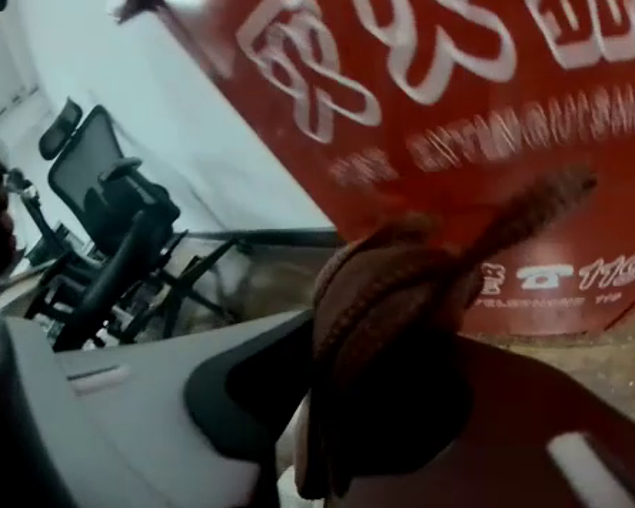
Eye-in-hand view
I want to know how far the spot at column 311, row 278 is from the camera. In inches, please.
30 in
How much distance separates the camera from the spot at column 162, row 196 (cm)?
68 cm
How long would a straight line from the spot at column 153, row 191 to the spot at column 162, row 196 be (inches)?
2 in
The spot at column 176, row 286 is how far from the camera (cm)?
83 cm
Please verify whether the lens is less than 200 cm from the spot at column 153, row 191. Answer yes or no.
Yes
